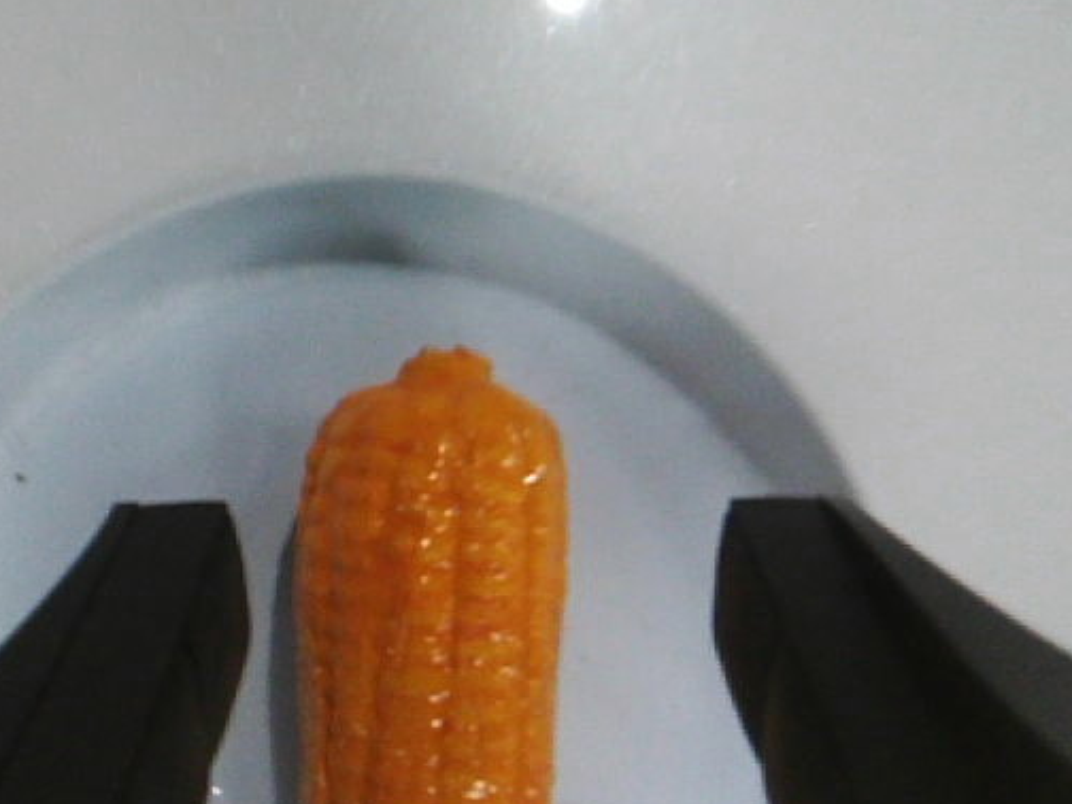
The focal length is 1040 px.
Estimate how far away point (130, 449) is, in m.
0.19
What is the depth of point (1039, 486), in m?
0.20
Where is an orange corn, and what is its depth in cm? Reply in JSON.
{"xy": [430, 537], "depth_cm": 14.9}
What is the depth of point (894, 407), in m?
0.20
